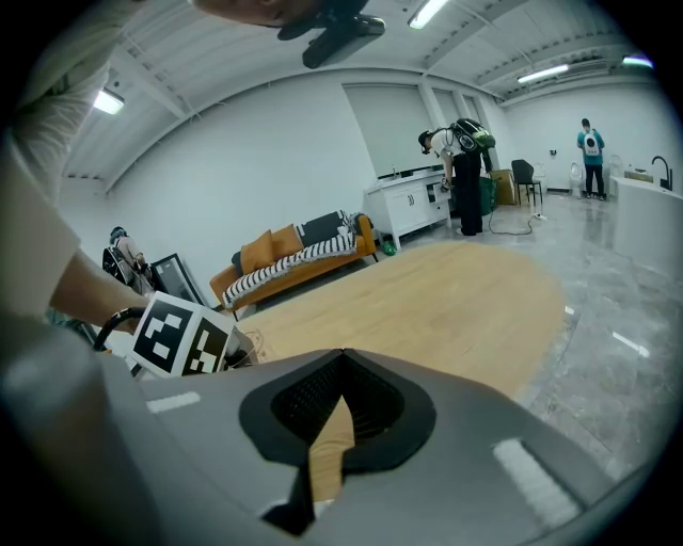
How far apart, point to point, are the table located at (428, 300) and the point located at (317, 229), in meters? 1.80 m.
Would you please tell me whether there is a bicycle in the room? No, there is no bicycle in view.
Can you tell me whether the point located at (317, 229) or the table located at (428, 300) is closer to the camera? The table.
How far is point (346, 151) from me, looking through this camera, in meters? 1.82 m.
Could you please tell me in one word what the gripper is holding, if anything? Nothing
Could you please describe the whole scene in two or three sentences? The photo shows a bright, white-walled room with a grey, shiny floor and a light wooden surface in the middle. An orange-brown sofa with cushions and a striped throw sits by the wall, next to a white cabinet. Several people wearing backpacks are around the room, and one of them is bending over near the cabinet.
